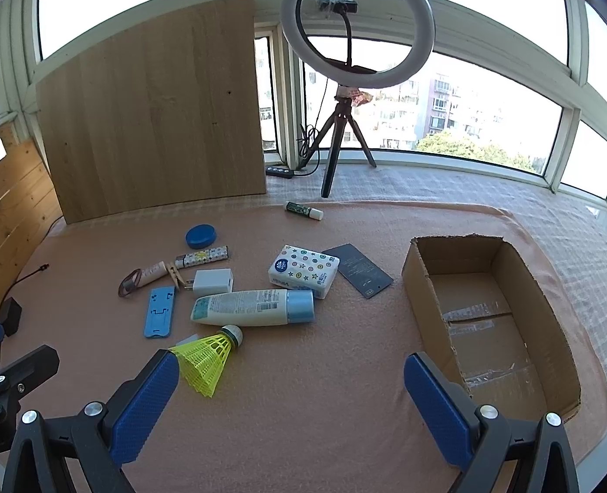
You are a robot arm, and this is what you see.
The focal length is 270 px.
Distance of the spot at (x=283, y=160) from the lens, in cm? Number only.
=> 60.8
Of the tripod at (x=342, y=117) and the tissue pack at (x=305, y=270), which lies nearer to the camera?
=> tissue pack
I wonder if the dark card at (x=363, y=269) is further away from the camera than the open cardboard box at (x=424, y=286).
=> Yes.
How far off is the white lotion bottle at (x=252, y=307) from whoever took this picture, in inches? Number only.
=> 11.2
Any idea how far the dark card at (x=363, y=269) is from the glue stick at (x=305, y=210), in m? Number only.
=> 0.148
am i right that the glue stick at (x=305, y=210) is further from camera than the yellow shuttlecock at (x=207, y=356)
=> Yes.
